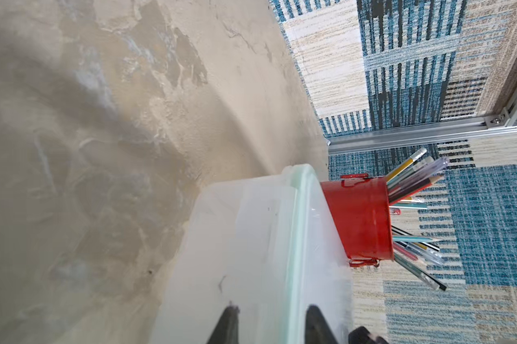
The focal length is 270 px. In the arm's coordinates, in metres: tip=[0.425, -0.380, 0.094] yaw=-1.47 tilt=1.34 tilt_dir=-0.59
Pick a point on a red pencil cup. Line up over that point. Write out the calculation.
Red pencil cup: pixel (356, 197)
Going straight down, the gripper lands at: (274, 317)
Offset right in the image ~ 0.211 m
Offset up in the image ~ 0.090 m
Image right, in the arm's axes = (cos(yaw), sin(yaw)) = (cos(-1.47), sin(-1.47)) = (0.101, -0.995)
Image up, in the arm's axes = (-sin(yaw), cos(yaw)) = (0.995, 0.101)
Move = offset right * image right + offset up * image up = 0.211 * (0.101, -0.995) + 0.090 * (0.995, 0.101) = (0.111, -0.201) m
New position = tip + move = (0.425, -0.380) + (0.111, -0.201) = (0.536, -0.581) m
Distance to move = sqrt(0.111**2 + (-0.201)**2) = 0.230 m
Already lined up (within 0.02 m)? 0.230 >= 0.02, so no
